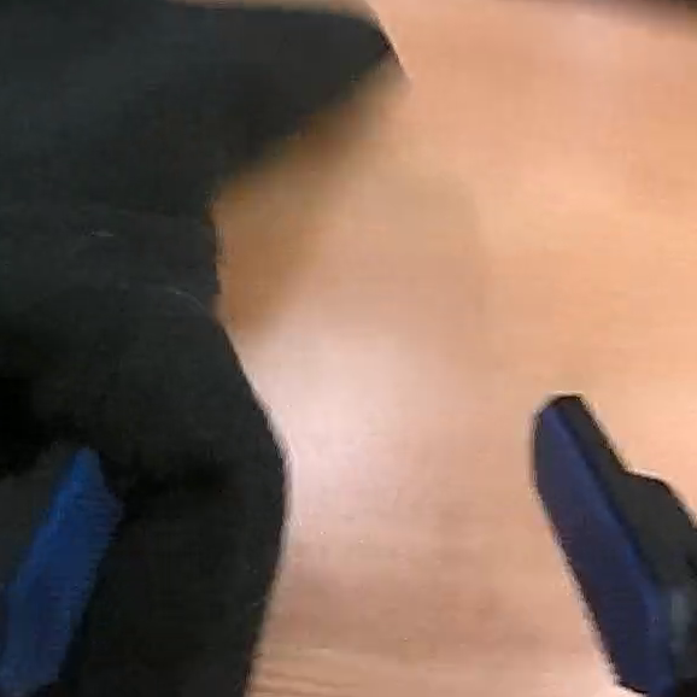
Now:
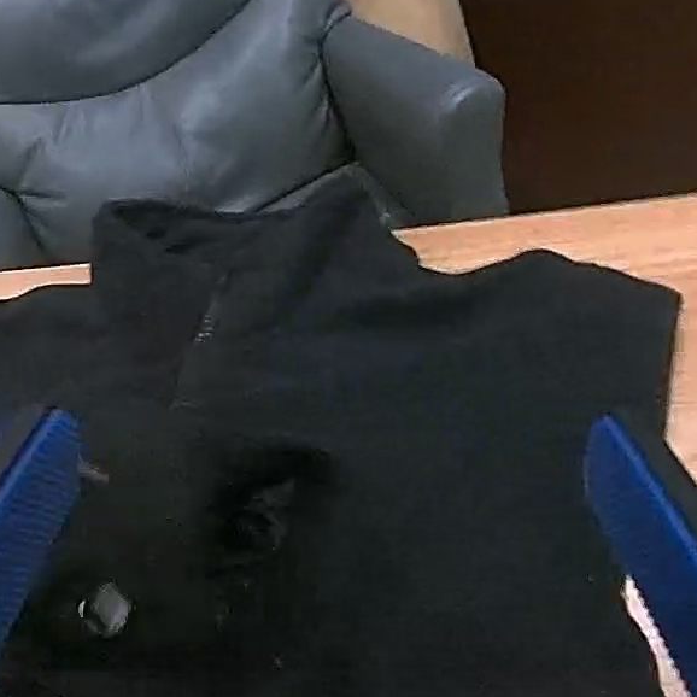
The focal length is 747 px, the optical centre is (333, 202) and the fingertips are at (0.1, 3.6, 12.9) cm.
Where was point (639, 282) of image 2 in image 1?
[355, 13]
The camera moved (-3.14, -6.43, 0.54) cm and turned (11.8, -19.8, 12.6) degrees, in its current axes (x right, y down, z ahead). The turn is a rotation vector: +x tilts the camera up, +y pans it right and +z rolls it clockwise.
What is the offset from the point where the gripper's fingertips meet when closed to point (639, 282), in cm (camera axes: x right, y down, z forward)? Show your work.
In image 1: (355, 13)
Lens distortion: noticeable, but triangulation still works here
Corrected for the turn = (355, 13) rotated by (-11.8, 19.8, -12.6) degrees = (593, 135)
Shift in y = 135 - 282 = -147 px
Pixels from centre = 135 - 202 = -67 px
Depth = (focal length * move down - pixels from centre * move ahead) / shift = (747 * (-6.43) - (-67) * 0.54) / (-147) = (-4803.21 - (-36.18)) / (-147) = -4767.03 / (-147) = 32.4 cm
Right of the camera ~ 14.2 cm
Down from the camera ~ 3.7 cm
From the fingertips = (right, down, depth) - fingertips = (14.2, 3.7, 32.4) - (0.1, 3.6, 12.9) = (14.1, 0.1, 19.5) cm
If I closed now, would that point be between the fingertips? no
